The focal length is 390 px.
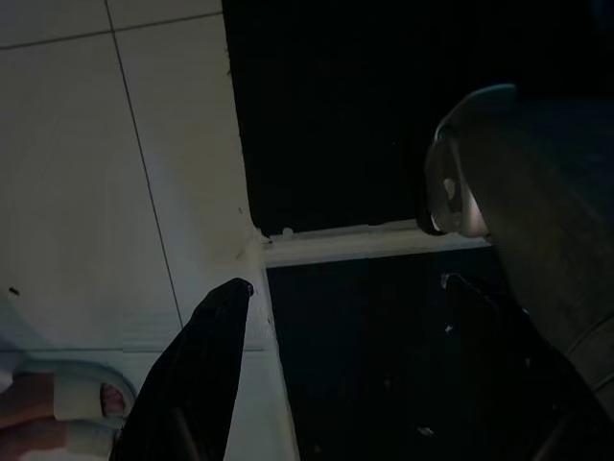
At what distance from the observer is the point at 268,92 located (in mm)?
587

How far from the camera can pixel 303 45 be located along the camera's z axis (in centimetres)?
56.3

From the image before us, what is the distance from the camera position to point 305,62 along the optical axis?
22.39 inches

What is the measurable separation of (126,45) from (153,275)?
1.254 feet

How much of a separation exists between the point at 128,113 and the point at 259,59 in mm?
233

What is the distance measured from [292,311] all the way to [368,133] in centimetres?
32.5

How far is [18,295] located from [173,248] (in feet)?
1.21

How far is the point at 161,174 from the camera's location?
648 mm

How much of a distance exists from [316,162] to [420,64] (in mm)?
203

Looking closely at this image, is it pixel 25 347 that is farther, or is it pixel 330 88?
pixel 25 347

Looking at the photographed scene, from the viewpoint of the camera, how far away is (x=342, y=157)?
23.47 inches

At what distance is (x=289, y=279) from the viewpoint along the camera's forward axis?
665 millimetres

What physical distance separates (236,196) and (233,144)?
0.271 ft

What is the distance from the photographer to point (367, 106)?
1.881 feet

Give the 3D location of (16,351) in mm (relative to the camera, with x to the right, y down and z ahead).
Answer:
(-618, 256, 818)

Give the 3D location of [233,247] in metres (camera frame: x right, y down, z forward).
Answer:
(-0.131, 0.031, 0.666)

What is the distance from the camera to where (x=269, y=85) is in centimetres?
58.4

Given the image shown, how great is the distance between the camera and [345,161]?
1.958ft

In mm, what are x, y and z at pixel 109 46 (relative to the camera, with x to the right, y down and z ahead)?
(-308, -279, 597)
